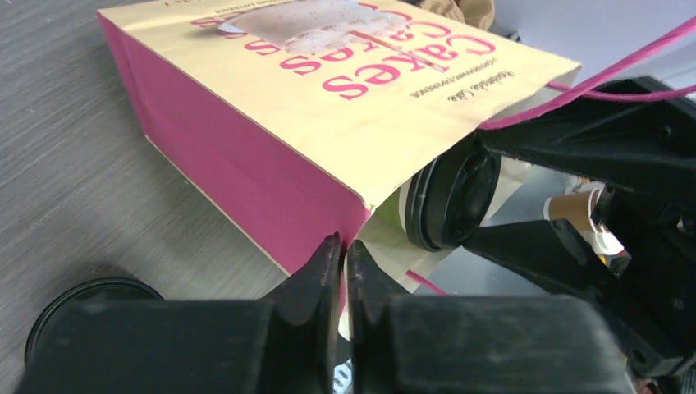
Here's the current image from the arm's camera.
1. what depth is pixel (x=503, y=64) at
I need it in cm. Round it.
Maybe 20 centimetres.
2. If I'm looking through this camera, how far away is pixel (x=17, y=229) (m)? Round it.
0.27 metres from the camera.
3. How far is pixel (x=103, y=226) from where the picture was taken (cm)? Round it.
The depth is 31 centimetres.
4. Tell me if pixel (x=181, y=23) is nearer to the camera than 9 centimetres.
no
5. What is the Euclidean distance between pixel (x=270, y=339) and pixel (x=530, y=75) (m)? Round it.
~0.21 metres
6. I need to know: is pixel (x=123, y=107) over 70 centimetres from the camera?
no
